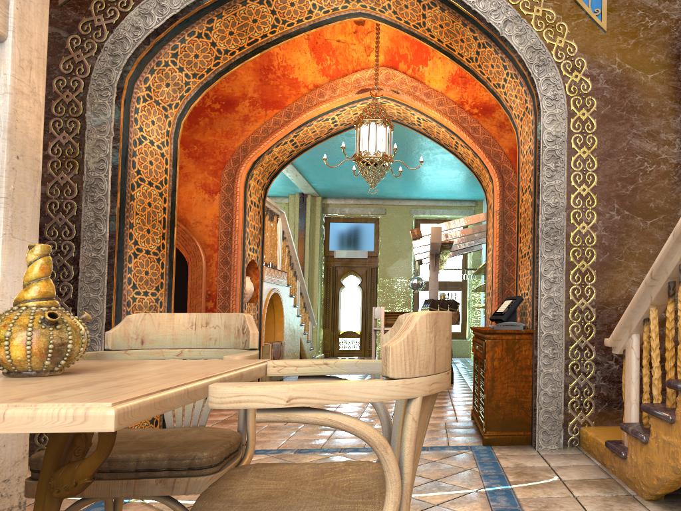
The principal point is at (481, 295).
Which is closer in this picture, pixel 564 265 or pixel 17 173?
pixel 17 173

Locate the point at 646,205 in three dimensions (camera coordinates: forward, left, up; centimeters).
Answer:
(518, -153, 83)

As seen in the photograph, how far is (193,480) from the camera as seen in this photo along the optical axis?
1.99 metres

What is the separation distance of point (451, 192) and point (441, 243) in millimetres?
6215

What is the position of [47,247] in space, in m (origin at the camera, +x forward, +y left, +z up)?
(1.46, 1.11, 0.12)

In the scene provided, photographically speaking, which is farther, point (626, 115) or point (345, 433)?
point (345, 433)

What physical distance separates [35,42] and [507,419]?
4137mm

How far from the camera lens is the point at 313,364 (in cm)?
191

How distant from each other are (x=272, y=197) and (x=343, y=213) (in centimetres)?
195

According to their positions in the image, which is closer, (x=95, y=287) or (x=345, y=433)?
(x=95, y=287)

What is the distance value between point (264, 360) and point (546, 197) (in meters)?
3.49

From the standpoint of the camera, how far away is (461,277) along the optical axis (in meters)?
14.4

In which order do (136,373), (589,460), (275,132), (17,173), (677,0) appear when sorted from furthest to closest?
1. (275,132)
2. (677,0)
3. (589,460)
4. (17,173)
5. (136,373)

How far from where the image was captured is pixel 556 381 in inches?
195

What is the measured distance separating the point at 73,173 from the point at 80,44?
3.62 feet

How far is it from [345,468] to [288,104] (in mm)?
7453

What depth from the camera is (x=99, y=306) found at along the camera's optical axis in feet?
15.2

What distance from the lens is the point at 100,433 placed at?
1.30m

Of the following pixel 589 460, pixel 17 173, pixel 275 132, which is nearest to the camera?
pixel 17 173

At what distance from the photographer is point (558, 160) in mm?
5026

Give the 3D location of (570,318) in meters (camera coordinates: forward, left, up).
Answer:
(5.07, -0.84, -0.20)

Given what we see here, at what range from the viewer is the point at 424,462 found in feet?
14.7

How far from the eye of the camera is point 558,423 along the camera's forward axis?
16.2 feet
